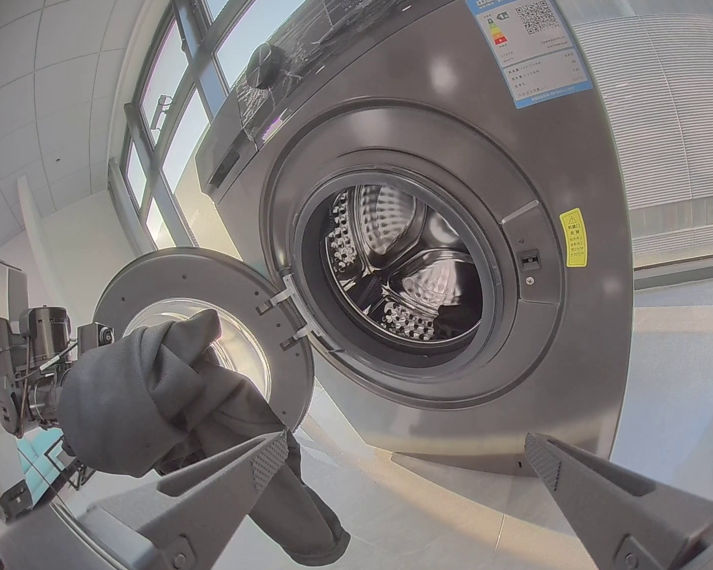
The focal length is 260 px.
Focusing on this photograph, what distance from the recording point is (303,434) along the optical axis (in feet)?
2.767

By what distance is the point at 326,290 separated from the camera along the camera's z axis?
1.553 ft

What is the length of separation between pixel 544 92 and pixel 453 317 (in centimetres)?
37.9

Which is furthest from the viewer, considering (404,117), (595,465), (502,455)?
(502,455)

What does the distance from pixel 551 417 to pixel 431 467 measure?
35.6 cm

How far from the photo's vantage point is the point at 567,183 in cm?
16.2

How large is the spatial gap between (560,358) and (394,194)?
48.7 cm

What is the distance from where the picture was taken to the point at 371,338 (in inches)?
18.86

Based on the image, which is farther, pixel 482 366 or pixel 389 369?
pixel 389 369

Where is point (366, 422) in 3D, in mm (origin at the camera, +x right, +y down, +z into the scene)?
(17, 330, 566)

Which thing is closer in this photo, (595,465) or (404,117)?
(595,465)

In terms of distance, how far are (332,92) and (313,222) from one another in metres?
0.185

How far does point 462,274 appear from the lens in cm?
56.0

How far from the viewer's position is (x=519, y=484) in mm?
354

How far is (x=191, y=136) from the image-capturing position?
66.45 inches

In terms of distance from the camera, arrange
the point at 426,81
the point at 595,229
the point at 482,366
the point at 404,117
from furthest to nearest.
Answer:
the point at 482,366 → the point at 404,117 → the point at 426,81 → the point at 595,229

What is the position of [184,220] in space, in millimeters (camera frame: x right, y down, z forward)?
(-1726, -653, 2345)

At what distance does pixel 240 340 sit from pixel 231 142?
32.0 centimetres

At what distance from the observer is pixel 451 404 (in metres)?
0.369

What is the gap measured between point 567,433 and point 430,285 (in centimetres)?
45.0

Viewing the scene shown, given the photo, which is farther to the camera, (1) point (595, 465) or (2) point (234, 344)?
(2) point (234, 344)

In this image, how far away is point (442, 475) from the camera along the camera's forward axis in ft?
1.539

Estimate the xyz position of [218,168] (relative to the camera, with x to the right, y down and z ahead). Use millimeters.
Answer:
(-241, -202, 405)
